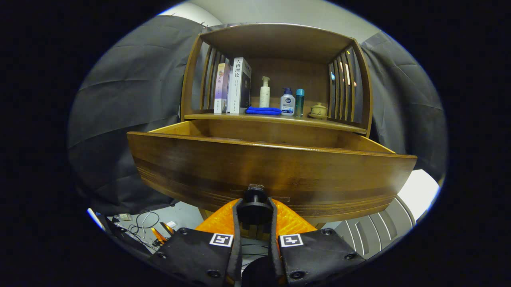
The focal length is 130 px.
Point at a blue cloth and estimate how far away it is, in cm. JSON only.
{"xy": [261, 111], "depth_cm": 46.0}
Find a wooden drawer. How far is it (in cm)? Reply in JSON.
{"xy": [336, 175], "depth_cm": 13.1}
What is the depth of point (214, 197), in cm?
16.1
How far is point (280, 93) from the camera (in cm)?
56.8
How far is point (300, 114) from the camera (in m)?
0.509
